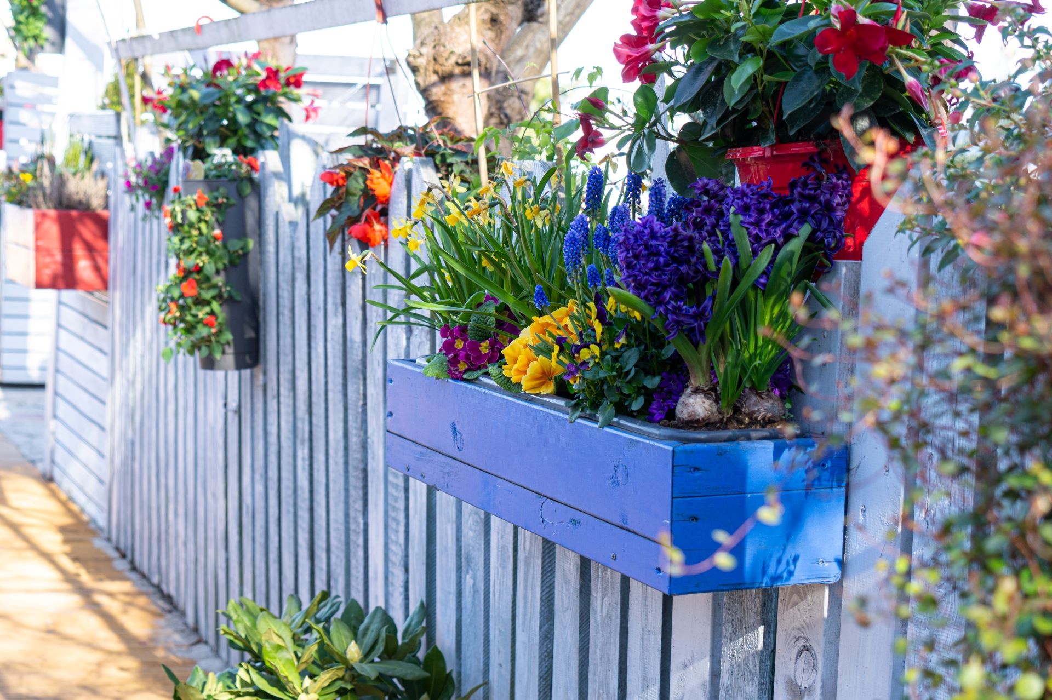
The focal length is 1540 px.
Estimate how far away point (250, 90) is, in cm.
352.8
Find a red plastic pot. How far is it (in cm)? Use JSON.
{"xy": [794, 167], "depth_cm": 189.0}
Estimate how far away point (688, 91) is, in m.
1.904
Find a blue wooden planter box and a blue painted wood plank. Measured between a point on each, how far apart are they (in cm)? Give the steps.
Blue wooden planter box: pixel (619, 483), depth ~ 187.9 cm
Blue painted wood plank: pixel (549, 454), depth ~ 201.1 cm
Gap in the image plane ~ 8.8 cm
Depth gap = 201.1 - 187.9 = 13.2 cm
Total distance = sqrt(gap in the image plane**2 + depth gap**2) = sqrt(8.8**2 + 13.2**2) = 15.9 cm
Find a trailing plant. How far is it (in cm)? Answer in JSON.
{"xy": [199, 273], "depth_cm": 340.8}
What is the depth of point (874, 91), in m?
1.825
